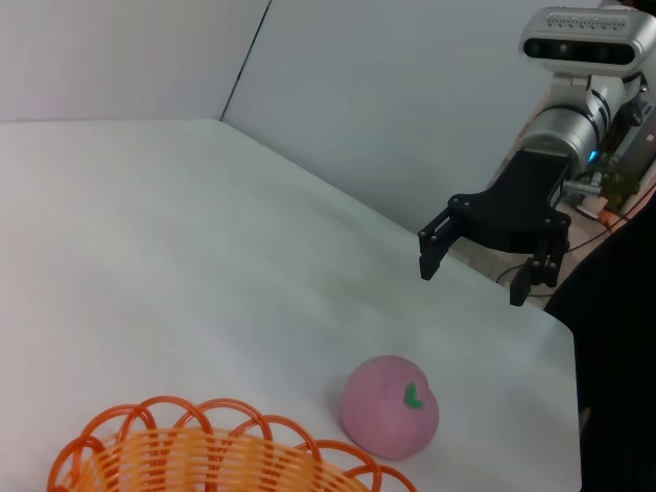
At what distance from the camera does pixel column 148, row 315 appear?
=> Pixel column 148, row 315 lies at roughly 0.413 meters from the camera.
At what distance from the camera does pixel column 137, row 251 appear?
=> Pixel column 137, row 251 lies at roughly 0.480 meters from the camera.
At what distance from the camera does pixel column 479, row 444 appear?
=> Pixel column 479, row 444 lies at roughly 0.466 meters from the camera.
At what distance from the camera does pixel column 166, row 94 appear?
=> Pixel column 166, row 94 lies at roughly 0.783 meters from the camera.
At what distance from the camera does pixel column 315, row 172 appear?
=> Pixel column 315, row 172 lies at roughly 0.932 meters from the camera.
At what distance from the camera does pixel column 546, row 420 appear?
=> Pixel column 546, row 420 lies at roughly 0.554 meters from the camera.
